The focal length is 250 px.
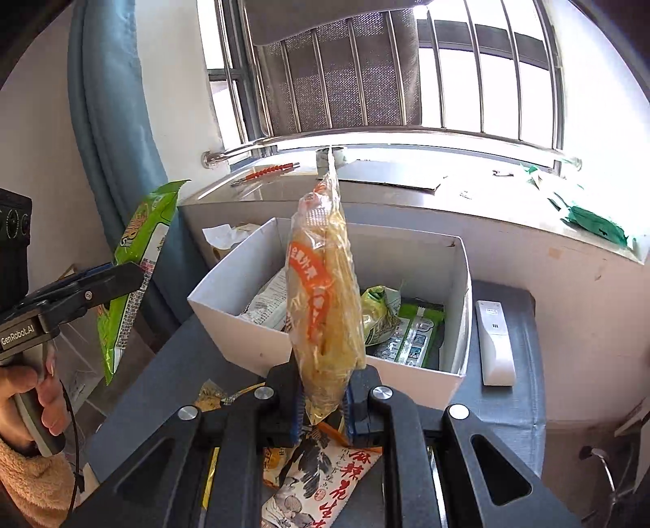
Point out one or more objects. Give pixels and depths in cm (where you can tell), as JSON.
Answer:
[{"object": "open white cardboard box", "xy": [422, 373], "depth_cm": 15.4}, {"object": "grey table", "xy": [507, 406], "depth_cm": 20.4}, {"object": "clear yellow-and-orange snack bag", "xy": [322, 293]}, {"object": "windowsill", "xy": [466, 190], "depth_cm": 41.2}, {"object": "white remote", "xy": [495, 341], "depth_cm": 25.5}]

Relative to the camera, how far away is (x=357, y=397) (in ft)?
0.250

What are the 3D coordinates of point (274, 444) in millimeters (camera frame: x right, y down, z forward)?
(-15, 52, 66)

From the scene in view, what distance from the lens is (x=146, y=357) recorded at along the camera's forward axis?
889 millimetres

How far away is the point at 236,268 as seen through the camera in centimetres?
33.6

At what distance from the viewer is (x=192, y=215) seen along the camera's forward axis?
2.040 ft

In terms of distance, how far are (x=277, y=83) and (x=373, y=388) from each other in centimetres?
100.5

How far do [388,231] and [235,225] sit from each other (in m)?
0.389

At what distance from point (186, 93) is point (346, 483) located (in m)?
1.006

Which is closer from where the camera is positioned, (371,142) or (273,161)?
(371,142)

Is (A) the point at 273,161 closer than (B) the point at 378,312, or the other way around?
(B) the point at 378,312

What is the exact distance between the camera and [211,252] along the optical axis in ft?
2.293

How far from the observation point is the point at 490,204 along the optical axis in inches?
13.91

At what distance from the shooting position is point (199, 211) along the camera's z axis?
0.598 m

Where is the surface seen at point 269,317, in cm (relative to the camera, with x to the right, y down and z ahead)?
(-6.4, 4.6, 30.8)

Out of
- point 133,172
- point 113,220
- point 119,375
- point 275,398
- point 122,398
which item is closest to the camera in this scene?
point 275,398

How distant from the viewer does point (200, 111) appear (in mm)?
643

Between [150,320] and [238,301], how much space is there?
2.408ft
